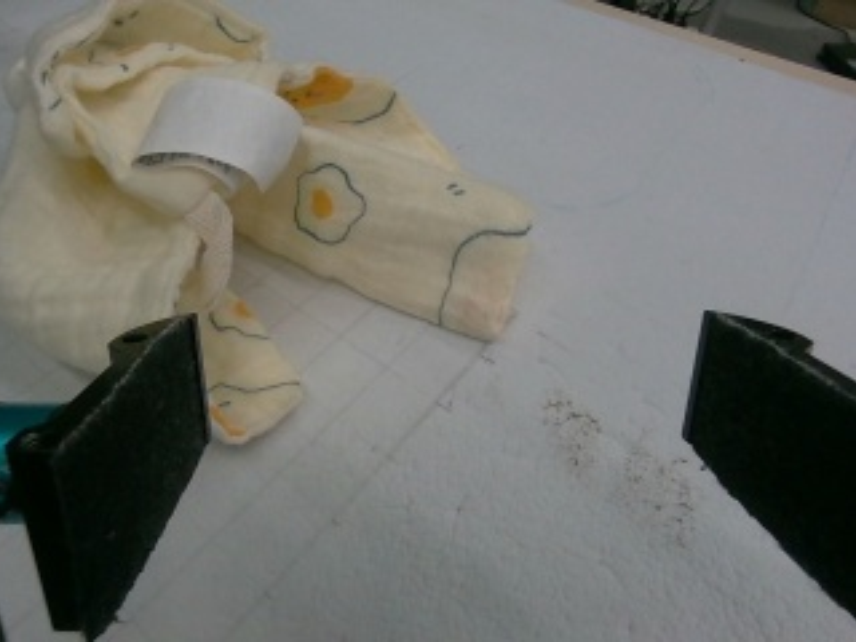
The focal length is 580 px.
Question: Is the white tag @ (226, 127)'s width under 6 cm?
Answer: yep

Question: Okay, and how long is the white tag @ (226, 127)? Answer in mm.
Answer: 39 mm

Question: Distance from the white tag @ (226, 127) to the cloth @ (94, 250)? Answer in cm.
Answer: 5.4 cm

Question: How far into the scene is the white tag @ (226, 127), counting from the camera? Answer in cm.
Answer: 15.8 cm

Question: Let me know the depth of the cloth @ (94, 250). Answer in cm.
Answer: 16.9 cm

